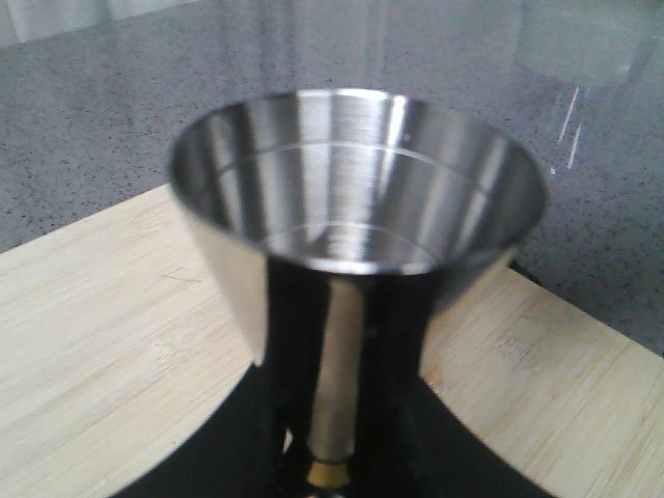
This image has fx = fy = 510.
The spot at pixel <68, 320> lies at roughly 0.228m from the camera.
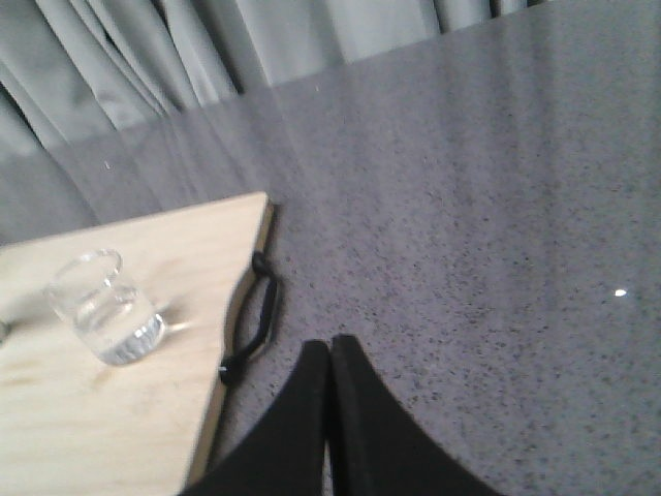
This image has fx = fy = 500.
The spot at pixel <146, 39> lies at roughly 0.699m from the camera.
